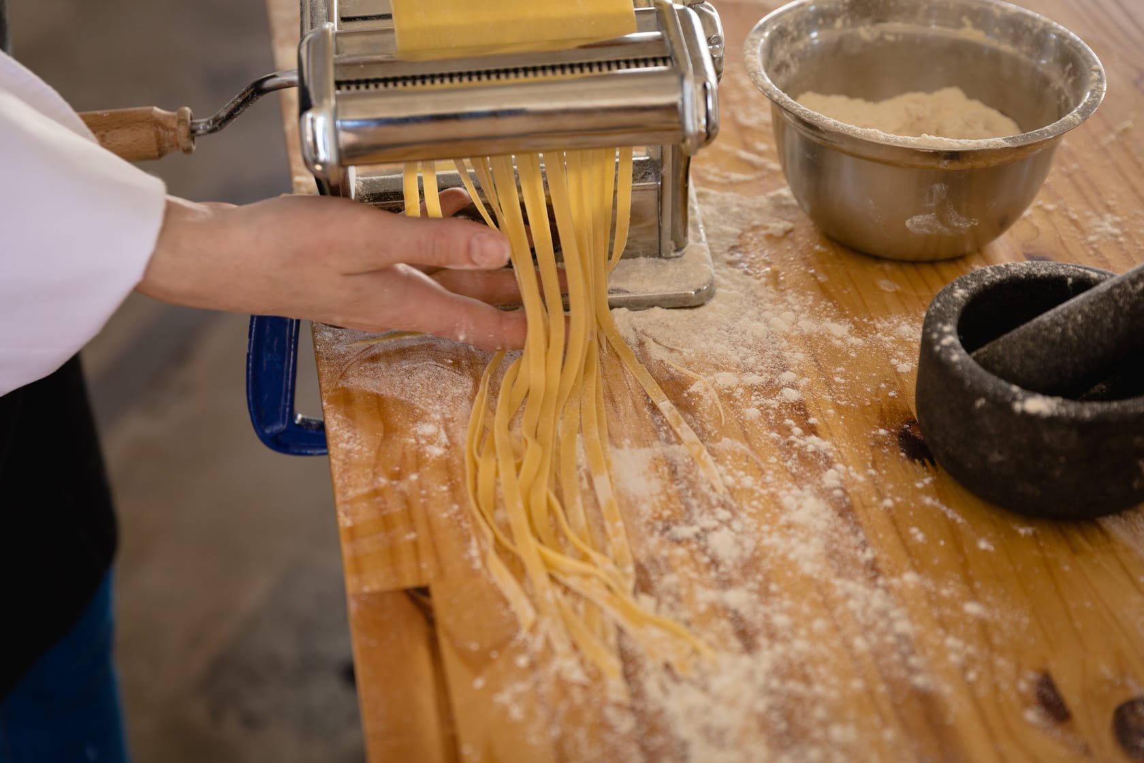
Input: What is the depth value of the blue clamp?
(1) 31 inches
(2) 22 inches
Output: (1)
